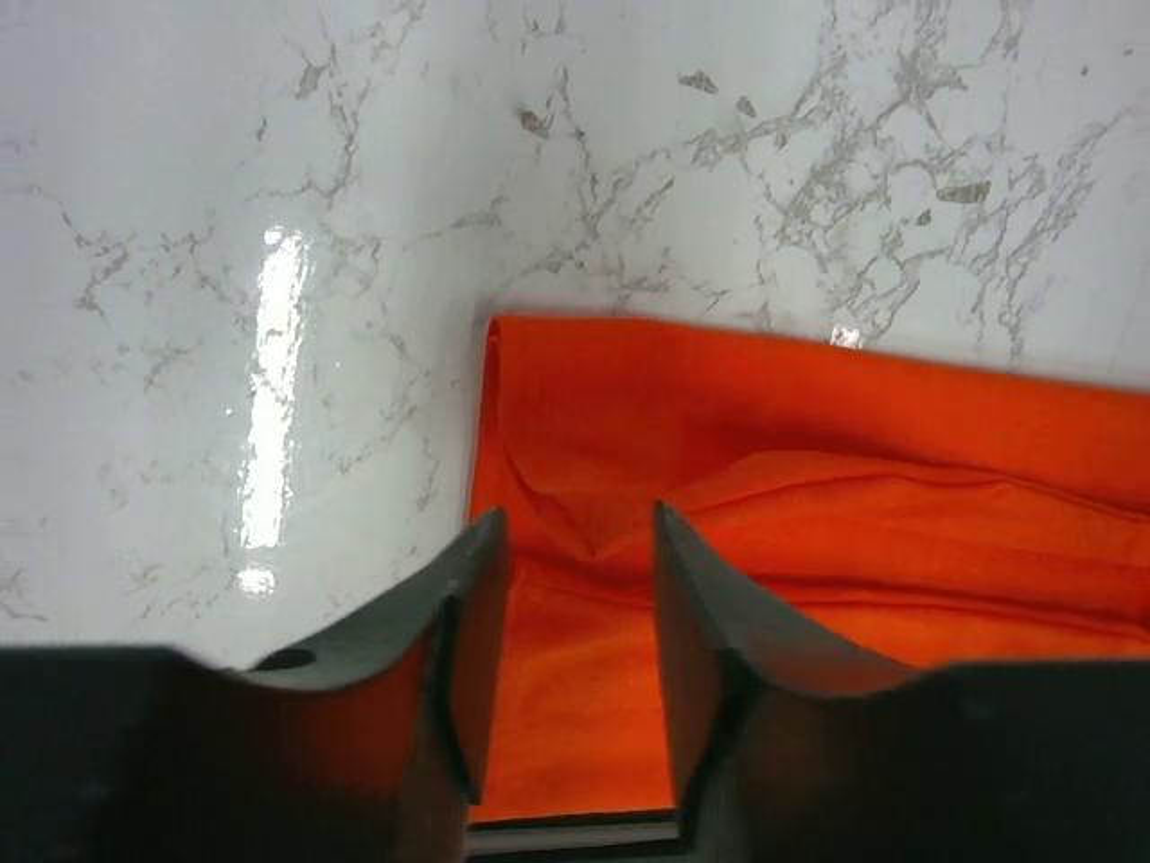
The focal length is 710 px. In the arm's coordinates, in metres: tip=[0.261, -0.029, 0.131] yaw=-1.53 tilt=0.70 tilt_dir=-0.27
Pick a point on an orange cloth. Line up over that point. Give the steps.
Orange cloth: at (947, 513)
Where the gripper would land: (502, 420)
Offset right in the picture: about 0.206 m
Offset up in the picture: about -0.056 m
Picture right, in the arm's axes = (cos(yaw), sin(yaw)) = (cos(-1.53), sin(-1.53)) = (0.041, -0.999)
Picture up, in the arm's axes = (-sin(yaw), cos(yaw)) = (0.999, 0.041)
Move = offset right * picture right + offset up * picture up = 0.206 * (0.041, -0.999) + (-0.056) * (0.999, 0.041) = (-0.047, -0.208) m
Goal = tip + move = (0.261, -0.029) + (-0.047, -0.208) = (0.214, -0.237) m
Length of the move = sqrt((-0.047)^2 + (-0.208)^2) = 0.213 m
Lined up already (within 0.02 m)? 0.213 >= 0.02, so no
